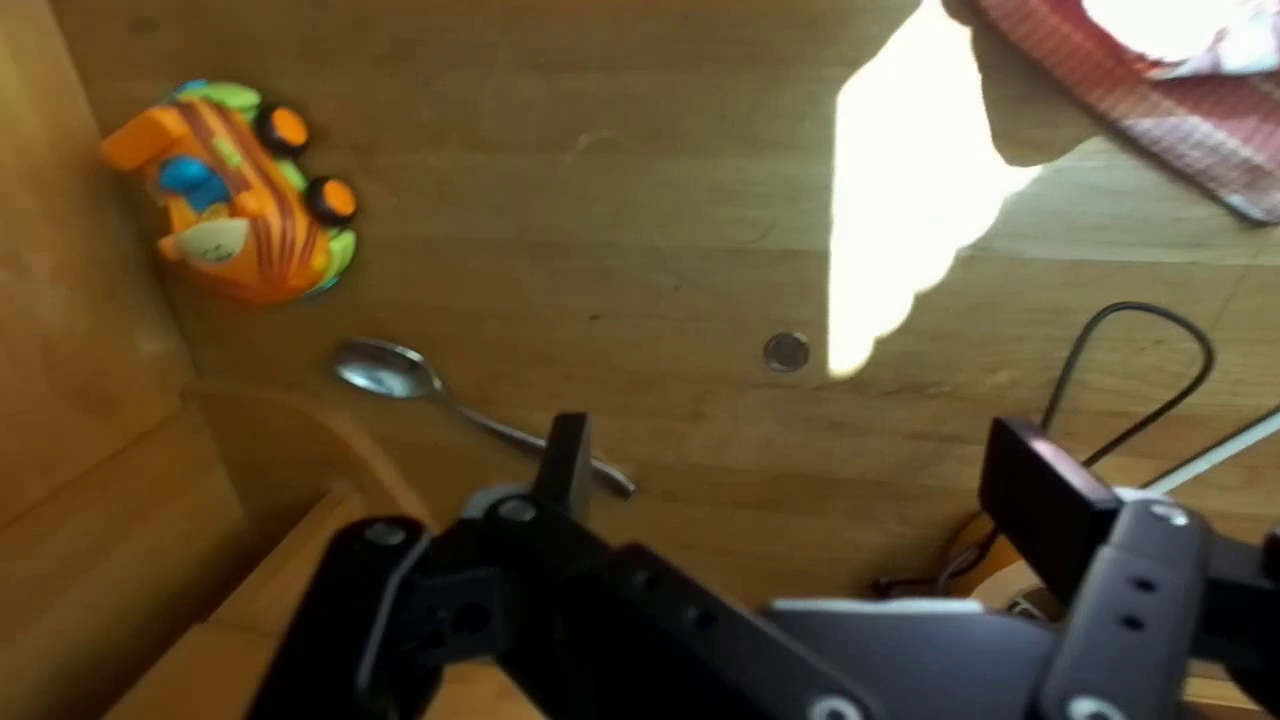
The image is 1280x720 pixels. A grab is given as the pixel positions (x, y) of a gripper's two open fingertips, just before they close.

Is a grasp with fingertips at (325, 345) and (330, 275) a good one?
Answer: No

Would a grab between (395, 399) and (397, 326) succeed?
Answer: Yes

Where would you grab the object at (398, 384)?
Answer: [[350, 306], [402, 411]]

